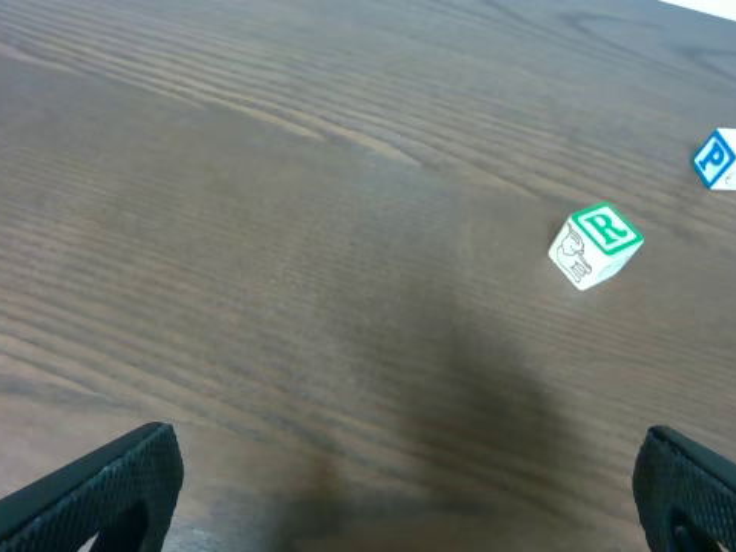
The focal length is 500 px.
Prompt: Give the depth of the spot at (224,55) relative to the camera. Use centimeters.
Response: The spot at (224,55) sits about 34.4 centimeters away.

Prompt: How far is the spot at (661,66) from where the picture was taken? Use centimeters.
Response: Estimated at 40.7 centimeters.

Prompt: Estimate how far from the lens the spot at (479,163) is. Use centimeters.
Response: It's 30.7 centimeters away.

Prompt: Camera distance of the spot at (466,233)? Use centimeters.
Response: 27.2 centimeters from the camera.

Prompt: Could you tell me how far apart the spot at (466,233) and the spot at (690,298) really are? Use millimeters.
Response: ~129 millimeters

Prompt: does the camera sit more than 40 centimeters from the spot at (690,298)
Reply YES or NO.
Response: NO

